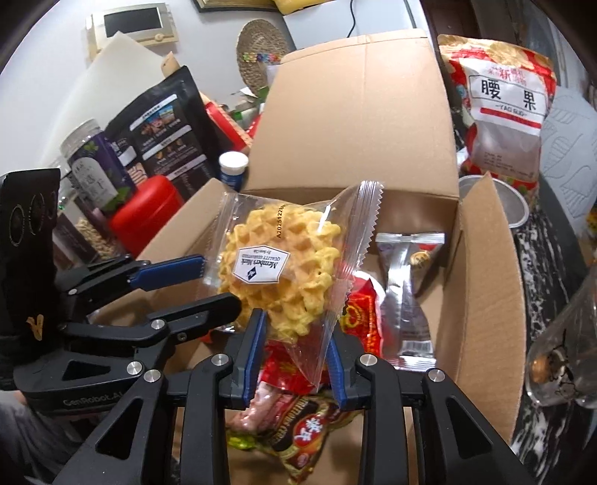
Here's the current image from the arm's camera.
Distance of the silver packet at (406,298) from the lens (cm)? Format: JSON
Answer: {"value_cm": 15.2}
What's nearer the camera in this picture, the spot at pixel (118,303) or the spot at pixel (179,395)? Format: JSON
Answer: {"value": "spot at pixel (179,395)"}
Can you estimate how far the spot at pixel (461,270) is from the spot at pixel (178,395) (cm)? Format: JSON
Answer: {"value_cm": 16.8}
Determine the distance from the silver packet at (406,298) to the spot at pixel (118,303). Report lengths in cm. Format: JSON
Answer: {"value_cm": 24.3}
Depth reading at the spot at pixel (199,321) (cm)? Format: JSON
Answer: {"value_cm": 10.3}
